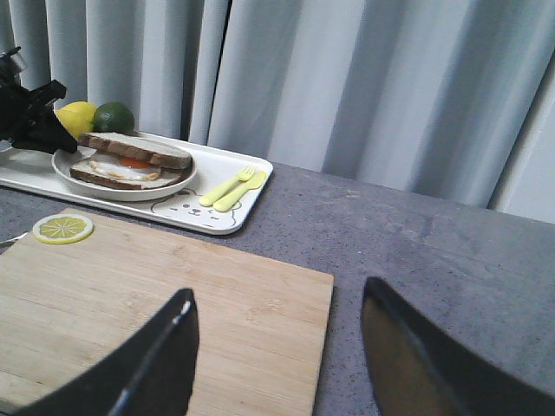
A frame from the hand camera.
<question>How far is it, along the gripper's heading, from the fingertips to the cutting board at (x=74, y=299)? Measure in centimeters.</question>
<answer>The cutting board at (x=74, y=299) is 22.6 centimeters ahead.</answer>
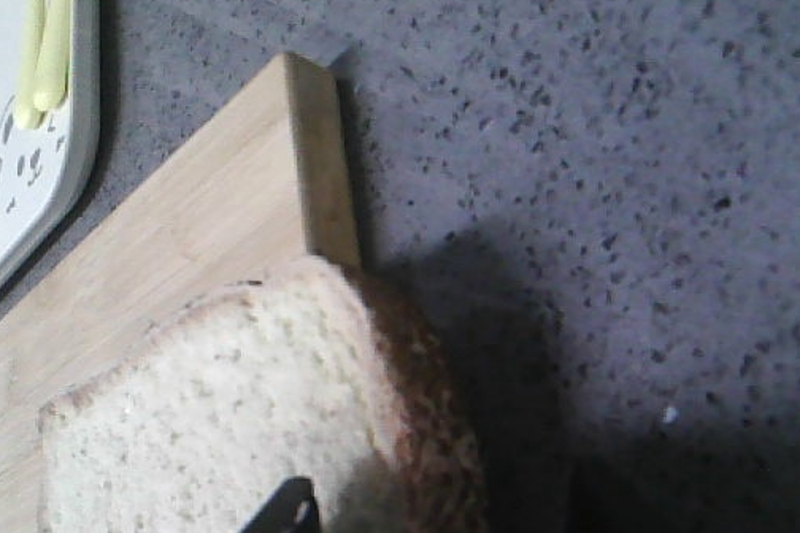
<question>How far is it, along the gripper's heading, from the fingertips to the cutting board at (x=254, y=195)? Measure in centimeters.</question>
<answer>The cutting board at (x=254, y=195) is 9.6 centimeters ahead.</answer>
